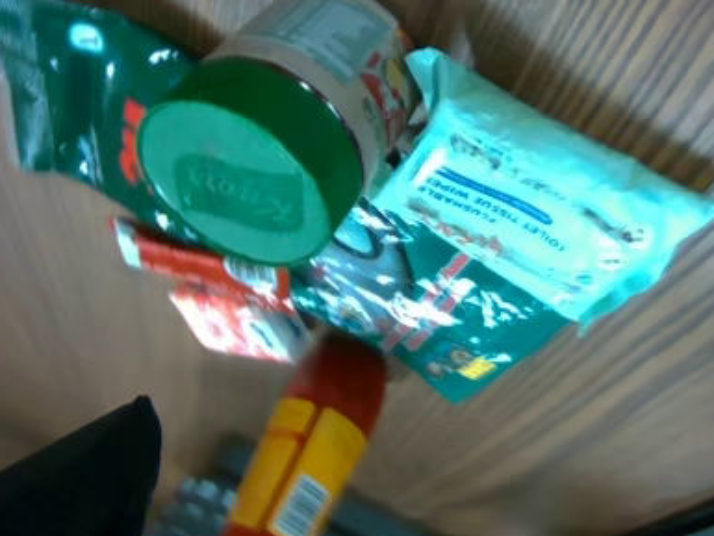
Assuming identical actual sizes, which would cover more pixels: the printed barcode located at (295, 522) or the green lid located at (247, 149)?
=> the green lid
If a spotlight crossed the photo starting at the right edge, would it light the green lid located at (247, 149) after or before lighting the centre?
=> after
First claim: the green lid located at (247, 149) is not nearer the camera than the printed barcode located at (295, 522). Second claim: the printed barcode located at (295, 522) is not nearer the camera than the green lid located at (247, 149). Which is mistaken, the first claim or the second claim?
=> the first claim
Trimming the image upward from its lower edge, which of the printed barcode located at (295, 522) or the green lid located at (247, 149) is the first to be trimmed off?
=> the printed barcode
